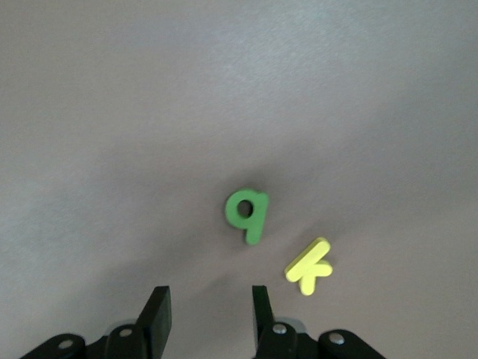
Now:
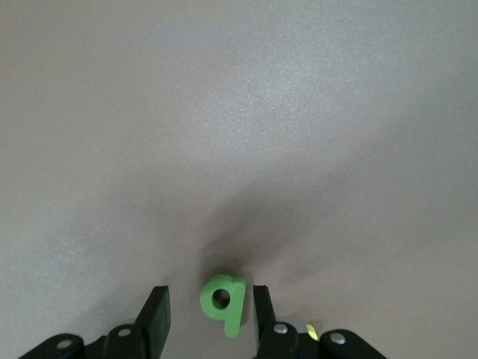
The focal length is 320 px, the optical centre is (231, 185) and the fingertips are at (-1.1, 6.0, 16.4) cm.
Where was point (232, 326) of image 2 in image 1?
[254, 234]
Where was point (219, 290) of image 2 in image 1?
[243, 201]
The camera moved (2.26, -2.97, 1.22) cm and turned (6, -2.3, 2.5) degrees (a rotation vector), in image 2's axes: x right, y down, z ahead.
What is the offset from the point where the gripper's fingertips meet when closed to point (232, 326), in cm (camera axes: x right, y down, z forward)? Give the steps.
Match in image 1: (254, 234)
Lens distortion: small
Without the rotation = (254, 234) rotated by (-6, 2.3, -2.5) degrees = (271, 268)
Disparity in y = 268 - 326 = -58 px
Pixels from centre = 268 - 185 = 83 px
Depth = (focal length * move down - pixels from centre * move ahead) / disparity = (320 * (-2.97) - 83 * 1.22) / (-58) = (-950.4 - 101.26) / (-58) = -1051.66 / (-58) = 18.1 cm
Right of the camera = (x - centre x) * depth / focal length = (232 - 231) * 18.1 / 320 = 0.1 cm
Down from the camera = (y - centre y) * depth / focal length = (326 - 185) * 18.1 / 320 = 8.0 cm
Offset = (right, down, depth) - fingertips = (0.1, 8.0, 18.1) - (-1.1, 6.0, 16.4) = (1.2, 2.0, 1.7) cm
Between the fingers? no
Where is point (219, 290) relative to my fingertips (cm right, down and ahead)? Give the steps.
Match in image 1: (243, 201)
Lens distortion: small
Without the rotation = (243, 201) rotated by (-6, 2.3, -2.5) degrees = (258, 234)
Disparity in y = 234 - 290 = -56 px
Pixels from centre = 234 - 185 = 49 px
Depth = (focal length * move down - pixels from centre * move ahead) / disparity = (320 * (-2.97) - 49 * 1.22) / (-56) = (-950.4 - 59.78) / (-56) = -1010.18 / (-56) = 18.0 cm
Right of the camera = (x - centre x) * depth / focal length = (219 - 231) * 18.0 / 320 = -0.7 cm
Down from the camera = (y - centre y) * depth / focal length = (290 - 185) * 18.0 / 320 = 5.9 cm
Offset = (right, down, depth) - fingertips = (-0.7, 5.9, 18.0) - (-1.1, 6.0, 16.4) = (0.4, -0.1, 1.6) cm
Between the fingers? no
